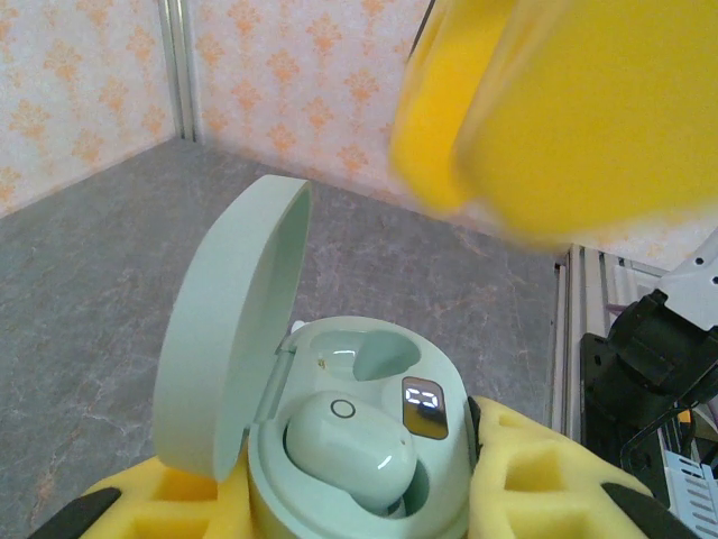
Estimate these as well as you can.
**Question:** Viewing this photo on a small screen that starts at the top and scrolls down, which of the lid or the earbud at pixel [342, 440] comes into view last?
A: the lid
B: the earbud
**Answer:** B

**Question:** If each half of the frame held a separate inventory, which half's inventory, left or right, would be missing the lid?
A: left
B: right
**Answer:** B

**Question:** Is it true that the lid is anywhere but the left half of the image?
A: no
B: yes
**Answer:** A

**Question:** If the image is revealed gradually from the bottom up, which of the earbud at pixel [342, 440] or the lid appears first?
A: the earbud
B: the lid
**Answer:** A

